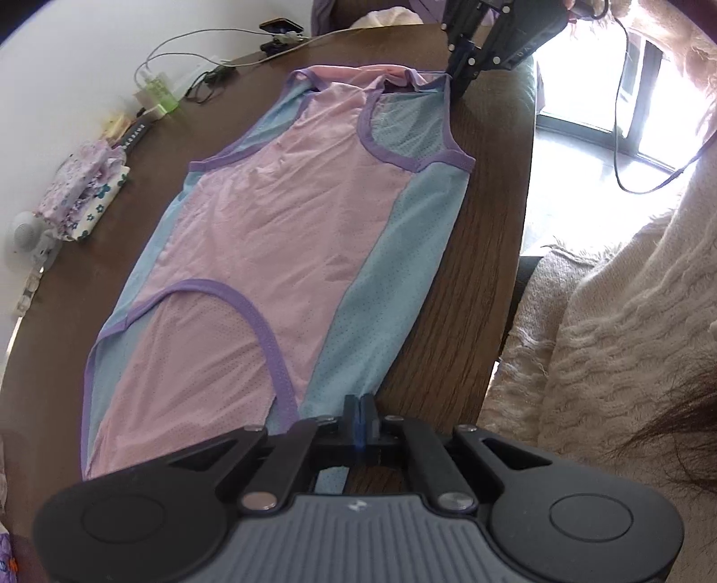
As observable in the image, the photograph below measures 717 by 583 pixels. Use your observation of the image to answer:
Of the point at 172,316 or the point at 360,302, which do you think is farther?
the point at 172,316

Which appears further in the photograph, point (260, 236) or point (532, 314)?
point (532, 314)

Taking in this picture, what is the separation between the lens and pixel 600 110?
3.165 feet

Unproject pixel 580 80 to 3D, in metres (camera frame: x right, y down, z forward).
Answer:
(0.997, -1.096, 0.925)

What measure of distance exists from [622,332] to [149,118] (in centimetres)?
85.9

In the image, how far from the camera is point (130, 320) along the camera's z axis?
0.839 feet

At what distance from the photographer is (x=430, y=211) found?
205mm

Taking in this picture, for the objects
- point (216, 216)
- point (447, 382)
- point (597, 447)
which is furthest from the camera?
point (216, 216)

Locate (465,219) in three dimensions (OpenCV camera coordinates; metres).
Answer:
(0.069, -0.068, 0.199)

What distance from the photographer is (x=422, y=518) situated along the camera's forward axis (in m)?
0.053

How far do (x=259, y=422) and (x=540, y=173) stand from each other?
1.334 m

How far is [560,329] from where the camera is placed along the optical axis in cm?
29.4

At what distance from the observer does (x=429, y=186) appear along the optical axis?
0.683ft

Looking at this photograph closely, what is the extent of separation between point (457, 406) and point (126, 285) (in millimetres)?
322

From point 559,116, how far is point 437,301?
156.7 centimetres

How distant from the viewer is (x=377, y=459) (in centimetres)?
10.1

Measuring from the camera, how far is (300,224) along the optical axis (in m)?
0.235

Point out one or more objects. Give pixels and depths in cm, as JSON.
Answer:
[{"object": "cream knitted sweater", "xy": [605, 340], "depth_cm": 22.1}, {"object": "brown wooden table", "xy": [483, 252], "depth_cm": 18.7}]
